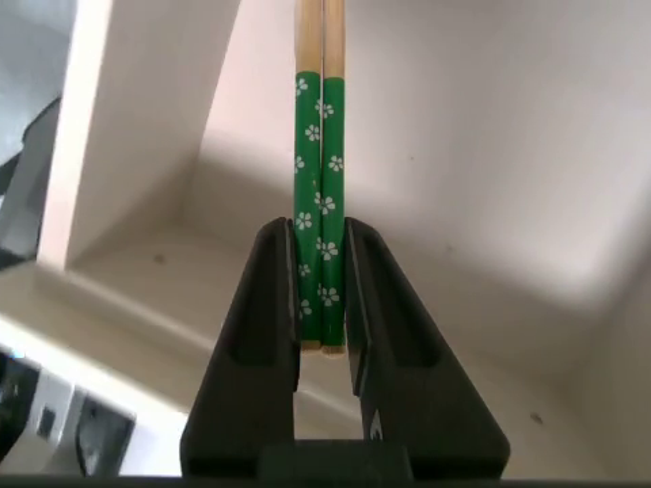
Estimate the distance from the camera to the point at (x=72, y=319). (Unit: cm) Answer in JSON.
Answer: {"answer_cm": 20.9}
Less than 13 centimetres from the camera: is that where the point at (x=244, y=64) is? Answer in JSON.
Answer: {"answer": false}
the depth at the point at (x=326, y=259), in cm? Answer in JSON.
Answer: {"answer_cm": 11.6}
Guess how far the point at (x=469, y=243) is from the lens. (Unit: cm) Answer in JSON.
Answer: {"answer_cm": 32.5}
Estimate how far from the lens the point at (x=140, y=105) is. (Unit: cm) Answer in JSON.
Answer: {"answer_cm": 23.5}
